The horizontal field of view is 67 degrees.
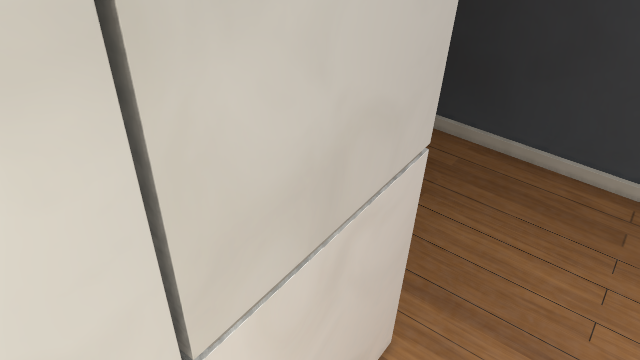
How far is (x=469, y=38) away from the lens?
9.971 feet

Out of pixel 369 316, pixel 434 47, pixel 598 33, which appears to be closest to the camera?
pixel 434 47

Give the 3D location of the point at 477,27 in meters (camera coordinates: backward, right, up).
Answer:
(-2.976, 0.975, 0.944)

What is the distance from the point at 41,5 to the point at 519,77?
9.787 feet

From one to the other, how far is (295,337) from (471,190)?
77.34 inches

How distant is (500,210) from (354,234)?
1759 millimetres

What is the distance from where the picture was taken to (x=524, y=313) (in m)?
2.13

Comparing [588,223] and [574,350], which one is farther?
[588,223]

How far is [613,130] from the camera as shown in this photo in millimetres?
2780

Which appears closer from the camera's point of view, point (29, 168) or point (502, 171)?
point (29, 168)

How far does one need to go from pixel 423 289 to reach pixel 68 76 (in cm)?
199.7

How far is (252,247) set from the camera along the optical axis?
0.84 metres

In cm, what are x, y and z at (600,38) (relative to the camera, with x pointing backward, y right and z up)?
(-260.3, 151.8, 76.6)

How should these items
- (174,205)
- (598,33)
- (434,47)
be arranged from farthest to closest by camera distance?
(598,33) > (434,47) > (174,205)

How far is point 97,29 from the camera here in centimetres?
46.0

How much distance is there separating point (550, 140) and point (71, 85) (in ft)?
10.11

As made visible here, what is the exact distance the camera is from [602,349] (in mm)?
1991

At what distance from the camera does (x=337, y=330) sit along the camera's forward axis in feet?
4.52

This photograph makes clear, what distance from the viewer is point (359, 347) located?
5.359ft

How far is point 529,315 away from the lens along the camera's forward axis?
2.12 meters

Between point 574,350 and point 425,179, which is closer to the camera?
point 574,350

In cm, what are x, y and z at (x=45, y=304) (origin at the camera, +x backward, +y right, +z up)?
(-53.3, -30.4, -13.8)

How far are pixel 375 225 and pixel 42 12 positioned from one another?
1002mm
